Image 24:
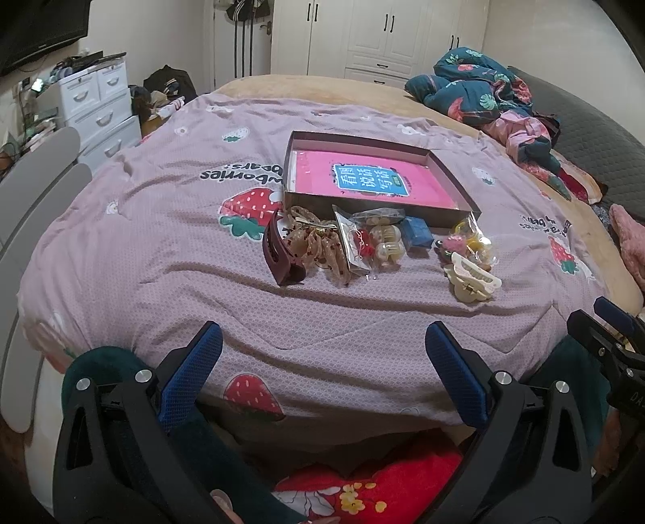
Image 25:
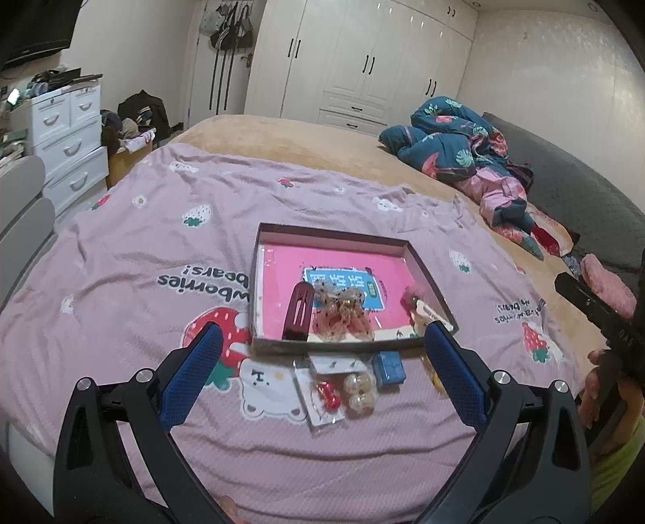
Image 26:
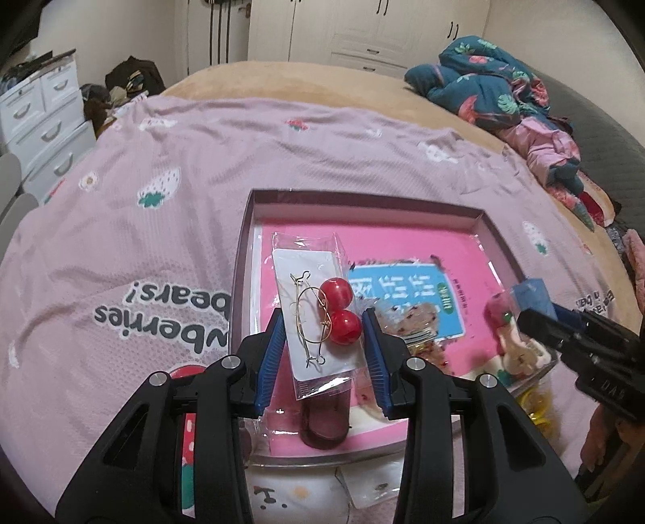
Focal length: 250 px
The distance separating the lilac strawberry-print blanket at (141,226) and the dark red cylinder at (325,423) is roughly 253 millimeters.
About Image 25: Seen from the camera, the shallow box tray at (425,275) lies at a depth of 436 millimeters.
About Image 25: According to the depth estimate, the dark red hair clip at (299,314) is 326 millimeters from the camera.
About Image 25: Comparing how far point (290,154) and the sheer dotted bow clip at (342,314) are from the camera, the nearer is the sheer dotted bow clip at (342,314).
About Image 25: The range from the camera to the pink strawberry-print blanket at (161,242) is 357 millimeters.
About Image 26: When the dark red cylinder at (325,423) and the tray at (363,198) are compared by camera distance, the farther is the tray.
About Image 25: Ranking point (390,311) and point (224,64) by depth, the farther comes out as point (224,64).
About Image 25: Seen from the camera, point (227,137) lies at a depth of 942 millimeters.
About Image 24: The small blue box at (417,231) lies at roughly 287 millimeters from the camera.
